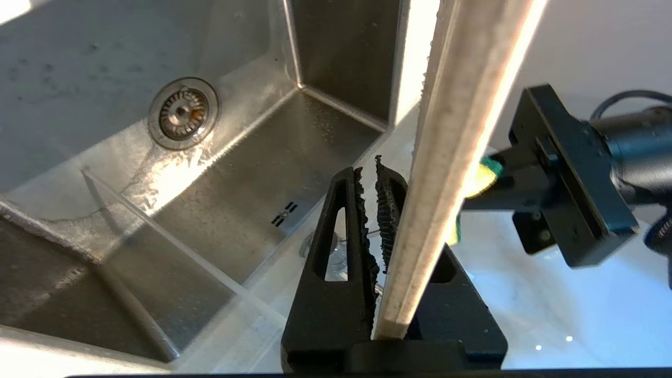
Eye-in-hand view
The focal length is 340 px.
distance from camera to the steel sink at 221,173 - 583 millimetres.
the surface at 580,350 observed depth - 510 millimetres.
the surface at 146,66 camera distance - 424 millimetres.
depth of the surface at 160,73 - 444 millimetres.
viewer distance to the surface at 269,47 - 571 millimetres.
